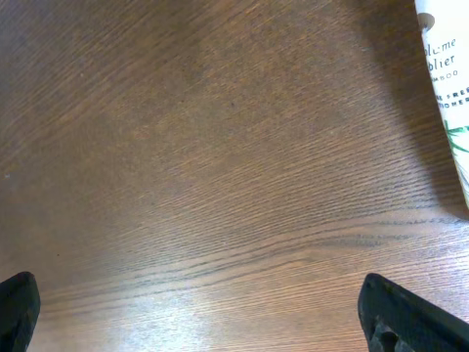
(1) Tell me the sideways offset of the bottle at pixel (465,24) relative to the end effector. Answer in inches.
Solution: right by 4.0 inches
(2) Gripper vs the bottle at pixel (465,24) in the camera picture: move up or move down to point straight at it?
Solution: up
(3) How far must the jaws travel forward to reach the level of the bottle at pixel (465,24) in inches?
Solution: 2.4 inches
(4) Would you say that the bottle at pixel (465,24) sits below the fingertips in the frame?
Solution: no
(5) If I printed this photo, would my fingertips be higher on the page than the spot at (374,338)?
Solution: yes
